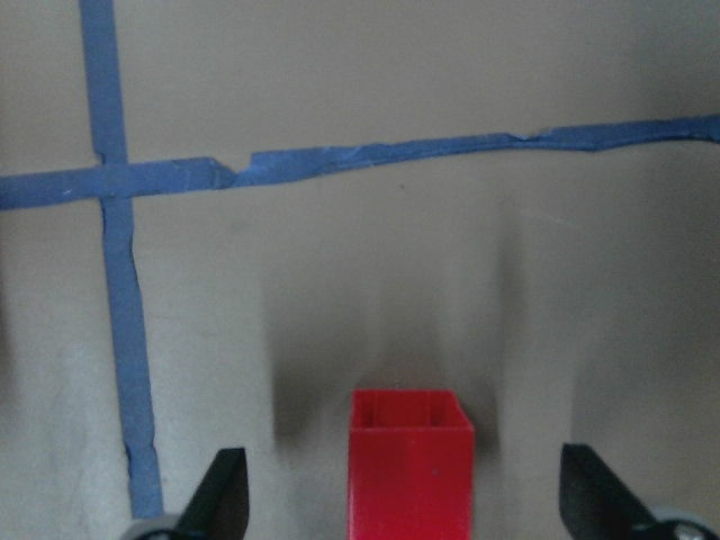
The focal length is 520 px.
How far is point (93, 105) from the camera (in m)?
0.155
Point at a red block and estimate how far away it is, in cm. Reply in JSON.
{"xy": [411, 461], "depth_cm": 12.9}
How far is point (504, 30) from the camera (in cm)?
15.3
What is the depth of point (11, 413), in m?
0.161
